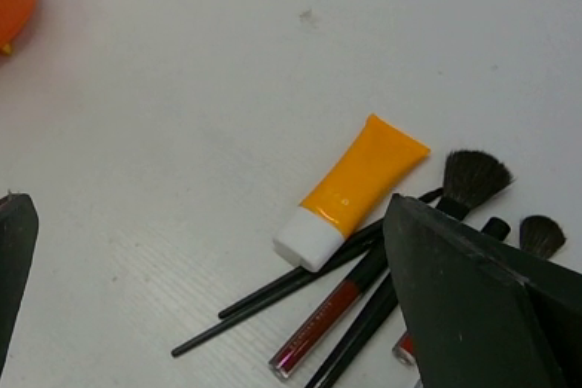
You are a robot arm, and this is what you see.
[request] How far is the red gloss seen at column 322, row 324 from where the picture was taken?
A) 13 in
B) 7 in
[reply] A) 13 in
